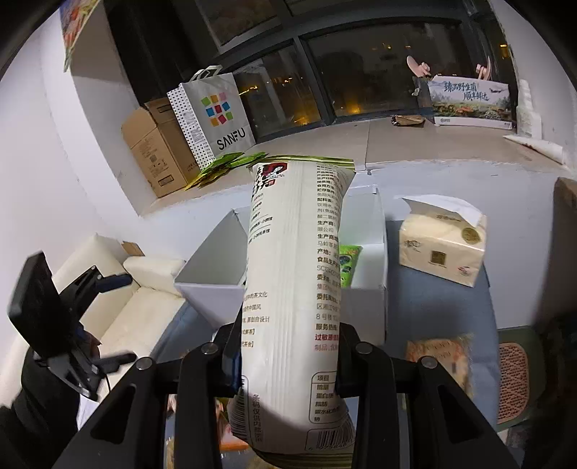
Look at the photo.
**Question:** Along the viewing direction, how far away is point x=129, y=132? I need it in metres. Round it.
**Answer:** 0.66

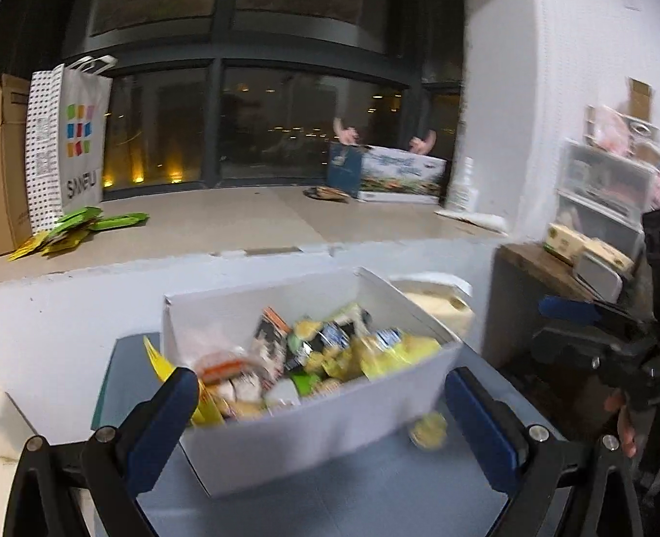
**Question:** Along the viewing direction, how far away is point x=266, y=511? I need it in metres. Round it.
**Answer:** 0.21

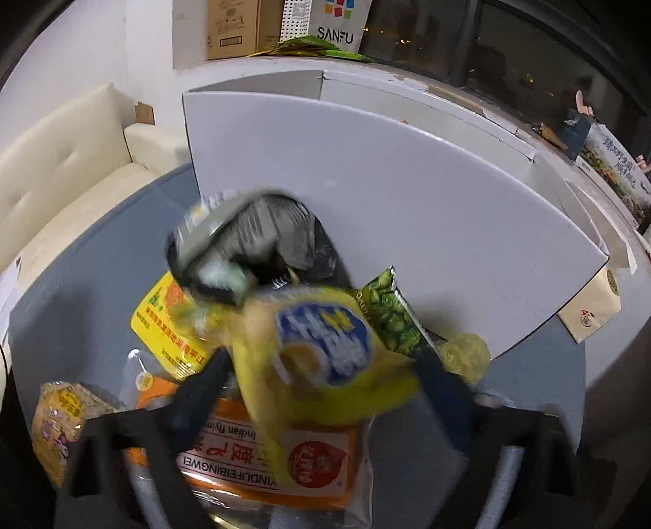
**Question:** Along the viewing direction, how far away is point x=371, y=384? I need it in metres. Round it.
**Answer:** 0.09

